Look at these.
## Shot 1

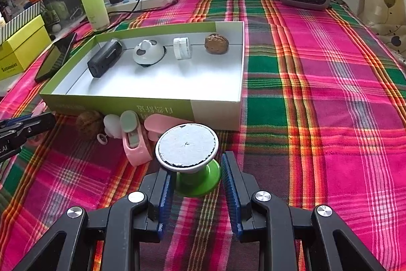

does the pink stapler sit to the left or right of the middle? left
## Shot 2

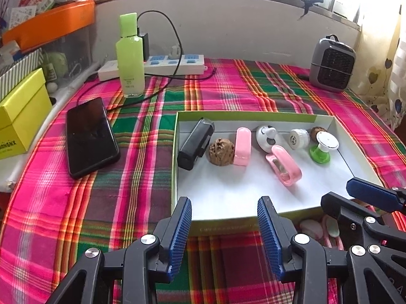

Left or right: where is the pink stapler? right
